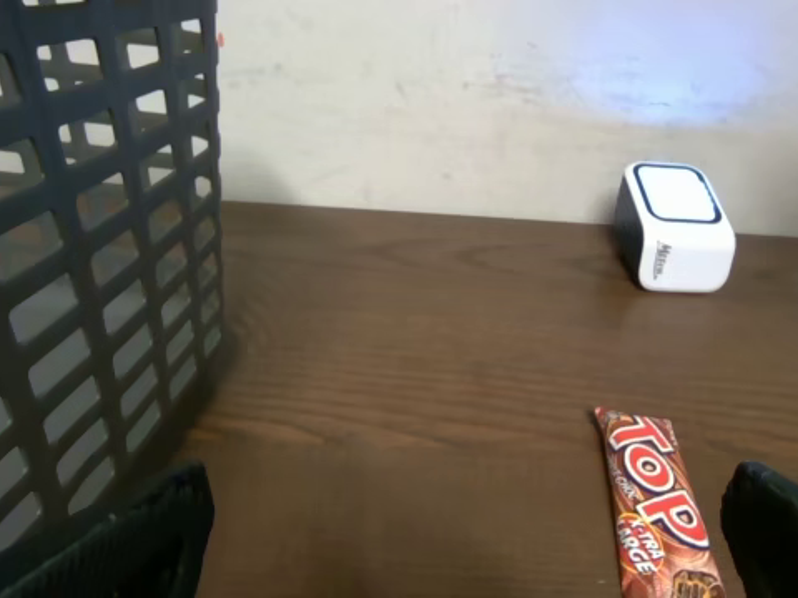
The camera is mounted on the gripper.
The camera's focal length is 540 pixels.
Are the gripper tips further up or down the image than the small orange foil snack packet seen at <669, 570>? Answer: Up.
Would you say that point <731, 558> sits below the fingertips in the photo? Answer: Yes.
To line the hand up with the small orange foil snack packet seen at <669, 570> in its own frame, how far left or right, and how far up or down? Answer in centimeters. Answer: Right 9.6cm; down 15.1cm.
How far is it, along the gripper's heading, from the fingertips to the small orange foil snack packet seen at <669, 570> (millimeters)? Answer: 99mm.
